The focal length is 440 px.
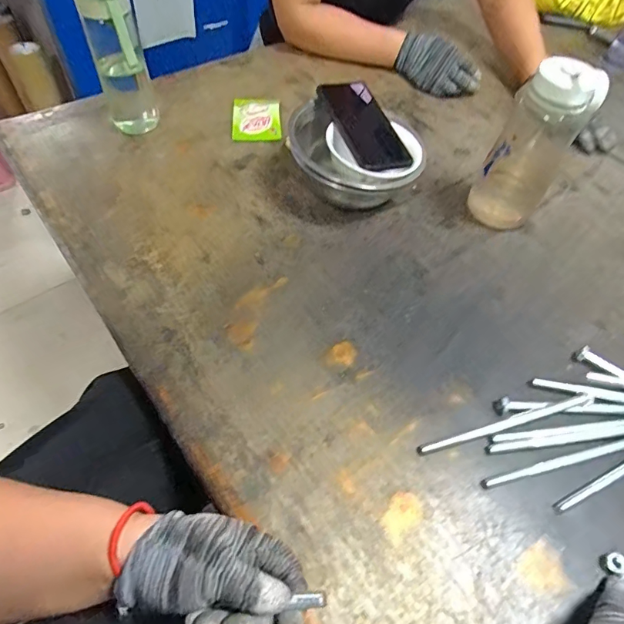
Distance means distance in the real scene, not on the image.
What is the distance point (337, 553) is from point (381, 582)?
0.139 ft

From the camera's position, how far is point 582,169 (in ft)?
2.335

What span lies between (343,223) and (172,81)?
0.455 metres

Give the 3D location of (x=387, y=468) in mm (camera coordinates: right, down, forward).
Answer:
(72, 151, 422)

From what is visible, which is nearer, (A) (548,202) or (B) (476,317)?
(B) (476,317)

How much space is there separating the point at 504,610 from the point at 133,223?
581 millimetres

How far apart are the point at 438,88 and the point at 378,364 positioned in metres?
0.589

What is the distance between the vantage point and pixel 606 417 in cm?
45.6

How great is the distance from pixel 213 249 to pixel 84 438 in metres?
0.265

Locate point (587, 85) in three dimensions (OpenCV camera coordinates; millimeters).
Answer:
(290, -238, 462)

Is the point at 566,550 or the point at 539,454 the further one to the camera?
the point at 539,454

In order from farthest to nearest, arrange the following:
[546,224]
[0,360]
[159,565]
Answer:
[0,360] > [546,224] > [159,565]

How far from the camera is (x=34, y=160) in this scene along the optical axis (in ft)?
2.110

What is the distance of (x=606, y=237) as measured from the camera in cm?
63.2

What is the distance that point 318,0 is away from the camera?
84.2 cm

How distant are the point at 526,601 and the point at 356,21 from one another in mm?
970

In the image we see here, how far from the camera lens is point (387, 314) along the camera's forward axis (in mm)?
519

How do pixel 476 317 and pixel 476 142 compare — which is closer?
pixel 476 317

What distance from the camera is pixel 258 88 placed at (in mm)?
789

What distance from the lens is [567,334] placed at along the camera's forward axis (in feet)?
1.736

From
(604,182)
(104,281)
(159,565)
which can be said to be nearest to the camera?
(159,565)

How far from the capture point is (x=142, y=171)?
2.093 feet

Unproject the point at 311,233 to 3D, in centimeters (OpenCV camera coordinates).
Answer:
(-0.1, -10.6, 59.6)
